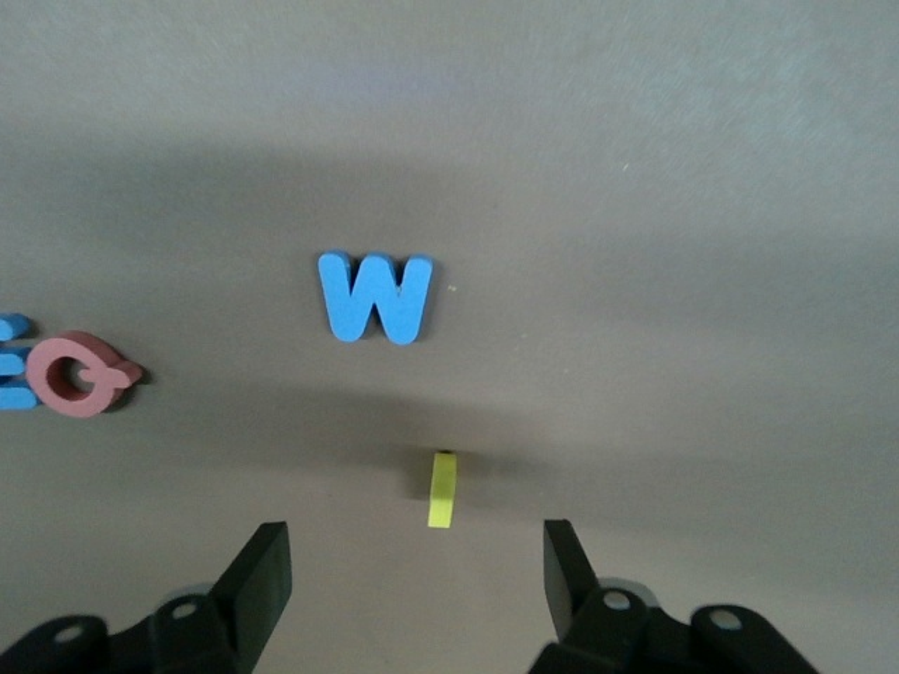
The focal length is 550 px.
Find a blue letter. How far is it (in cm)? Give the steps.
Position in the image: (401, 302)
Endpoints: (324, 295), (424, 300)
Size in pixels = √((424 - 324)² + (300 - 295)²) = 100 px
Actual size ≈ 3.5 cm
Depth = focal length × actual size / size in pixels = 550 × 3.5 / 100 = 19.2 cm
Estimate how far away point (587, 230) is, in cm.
18.6
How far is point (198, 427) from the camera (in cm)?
21.7
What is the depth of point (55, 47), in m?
0.170
